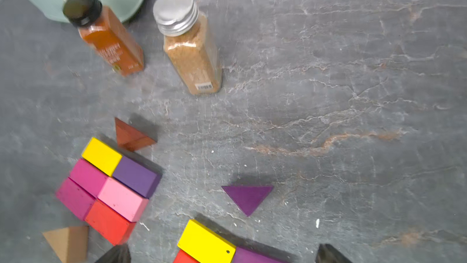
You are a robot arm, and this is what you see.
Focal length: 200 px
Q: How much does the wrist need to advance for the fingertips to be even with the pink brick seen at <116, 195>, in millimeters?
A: Still 134 mm.
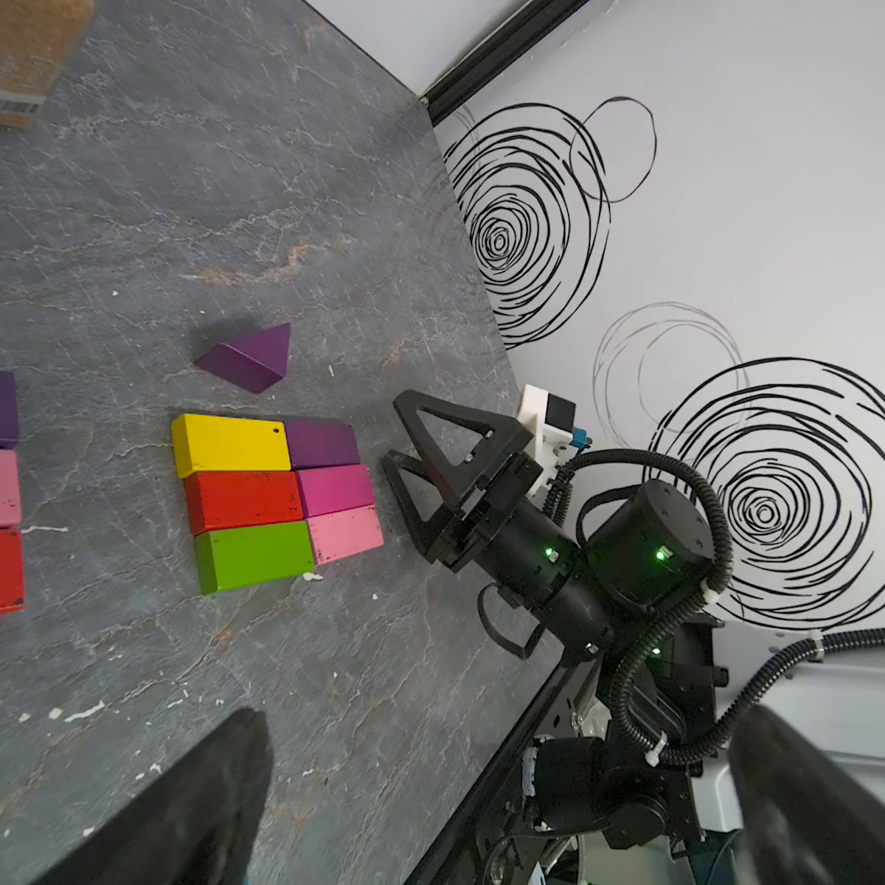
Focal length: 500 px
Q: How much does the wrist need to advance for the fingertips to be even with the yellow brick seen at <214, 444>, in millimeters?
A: Still 183 mm.
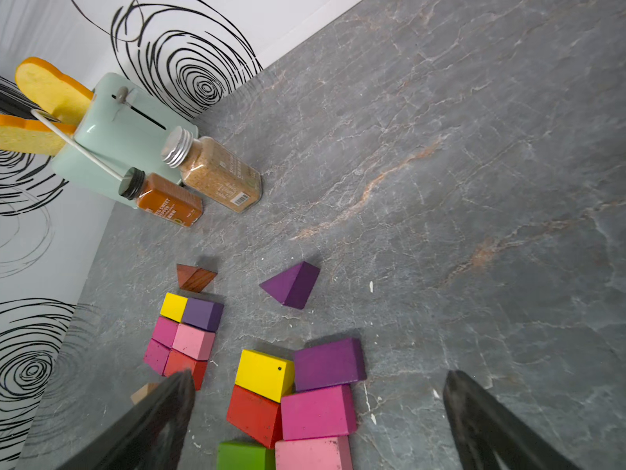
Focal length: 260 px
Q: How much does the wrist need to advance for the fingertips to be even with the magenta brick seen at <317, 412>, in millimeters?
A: Still 60 mm.
